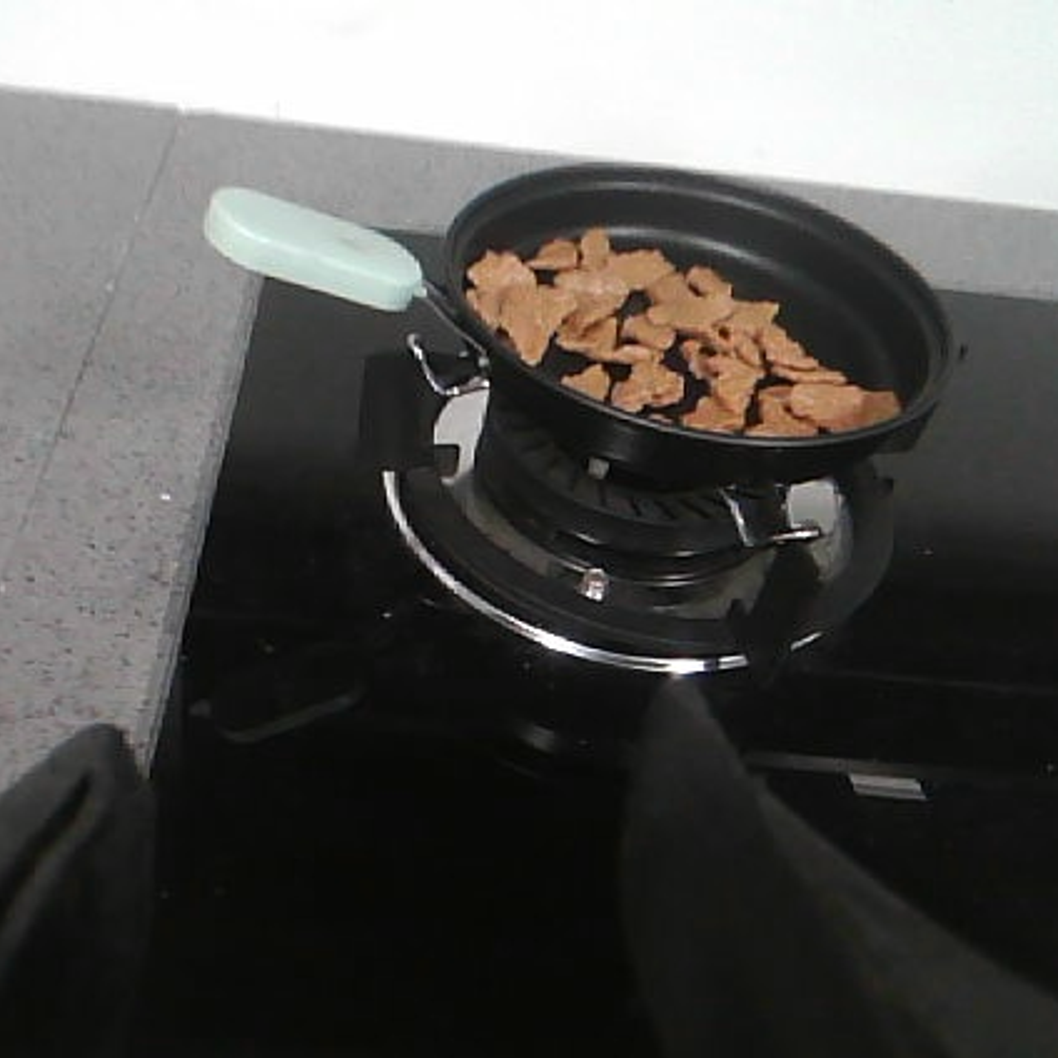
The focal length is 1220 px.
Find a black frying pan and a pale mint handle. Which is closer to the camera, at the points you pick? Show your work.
Black frying pan: pixel (854, 300), depth ≈ 42.5 cm
Pale mint handle: pixel (305, 248), depth ≈ 33.3 cm
Depths: 33.3 < 42.5
Closer to the camera: pale mint handle
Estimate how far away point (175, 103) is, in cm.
63.8
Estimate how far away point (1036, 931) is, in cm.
33.8
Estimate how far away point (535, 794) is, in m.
0.352
